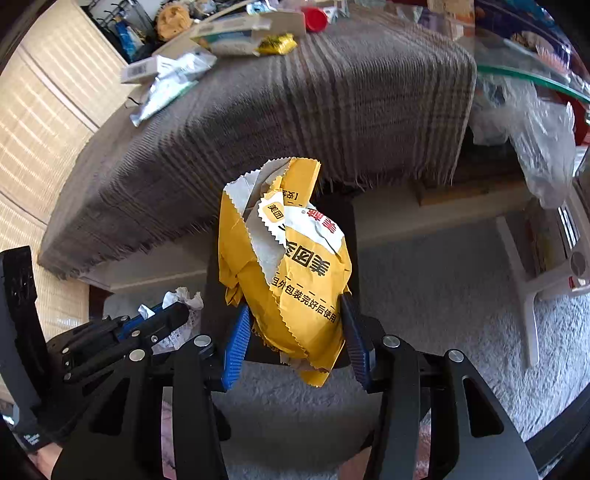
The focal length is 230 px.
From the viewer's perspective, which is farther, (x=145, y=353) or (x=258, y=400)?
(x=258, y=400)

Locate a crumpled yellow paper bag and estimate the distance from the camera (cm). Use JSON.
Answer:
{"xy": [287, 258], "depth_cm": 10.1}

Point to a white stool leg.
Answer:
(523, 288)

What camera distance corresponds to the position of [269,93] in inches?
5.44

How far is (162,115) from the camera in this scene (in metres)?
0.196

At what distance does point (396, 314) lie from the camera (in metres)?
0.389

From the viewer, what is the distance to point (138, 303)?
0.597m

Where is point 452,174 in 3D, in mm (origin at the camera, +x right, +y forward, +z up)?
(177, 201, 77)

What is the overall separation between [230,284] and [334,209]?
174 mm

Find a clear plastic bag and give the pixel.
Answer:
[535, 122]

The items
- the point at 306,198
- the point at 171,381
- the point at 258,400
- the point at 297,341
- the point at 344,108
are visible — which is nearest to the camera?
the point at 171,381

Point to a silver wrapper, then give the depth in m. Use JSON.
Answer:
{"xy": [166, 89], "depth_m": 0.188}

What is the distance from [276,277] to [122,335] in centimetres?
12.6

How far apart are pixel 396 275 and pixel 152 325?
0.418m

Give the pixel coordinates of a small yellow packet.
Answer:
(276, 44)

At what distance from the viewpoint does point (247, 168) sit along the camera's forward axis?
0.205 m

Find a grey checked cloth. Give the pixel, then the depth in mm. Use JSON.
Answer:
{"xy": [295, 93], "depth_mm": 137}

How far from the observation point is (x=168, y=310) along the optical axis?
0.140 meters

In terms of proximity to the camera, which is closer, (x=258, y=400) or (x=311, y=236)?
(x=311, y=236)

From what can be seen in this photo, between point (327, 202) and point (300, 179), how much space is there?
148 millimetres

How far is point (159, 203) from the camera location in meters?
0.232

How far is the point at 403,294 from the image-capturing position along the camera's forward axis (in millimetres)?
399

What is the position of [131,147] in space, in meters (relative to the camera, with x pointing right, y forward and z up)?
(-0.187, 0.193, 0.109)
